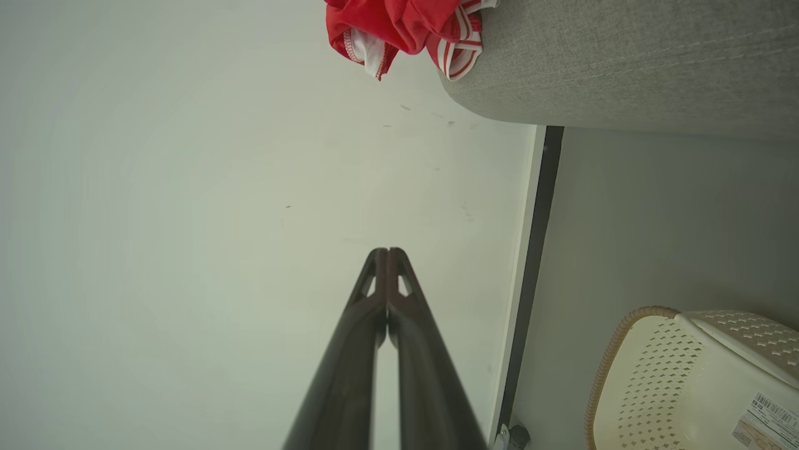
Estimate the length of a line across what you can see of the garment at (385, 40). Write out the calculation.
Physical size ≈ 13.7 cm
Edge pixels: (329, 40), (480, 40)
Apparent size = 480 − 329 = 151 px
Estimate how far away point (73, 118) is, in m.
0.49
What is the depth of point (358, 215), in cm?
65.9
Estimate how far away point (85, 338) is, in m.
0.67
